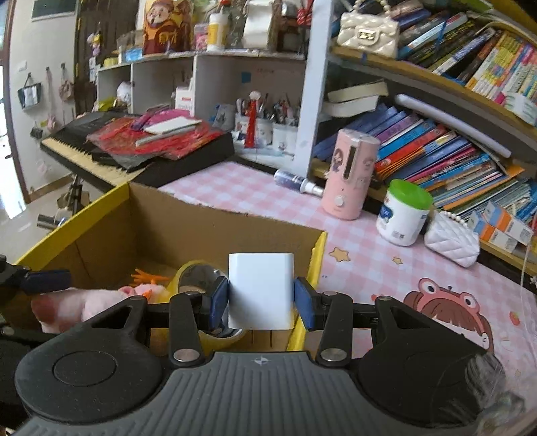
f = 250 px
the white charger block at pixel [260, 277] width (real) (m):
0.034
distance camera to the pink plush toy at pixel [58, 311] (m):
0.140
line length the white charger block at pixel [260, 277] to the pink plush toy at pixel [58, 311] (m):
0.162
